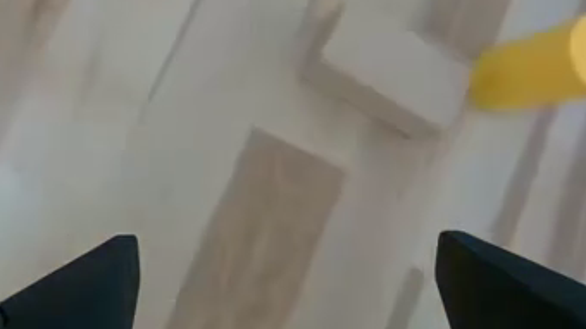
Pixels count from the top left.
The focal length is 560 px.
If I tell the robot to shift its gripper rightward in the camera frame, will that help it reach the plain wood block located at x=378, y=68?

yes

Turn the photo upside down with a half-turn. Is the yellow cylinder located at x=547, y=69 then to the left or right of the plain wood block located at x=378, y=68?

left

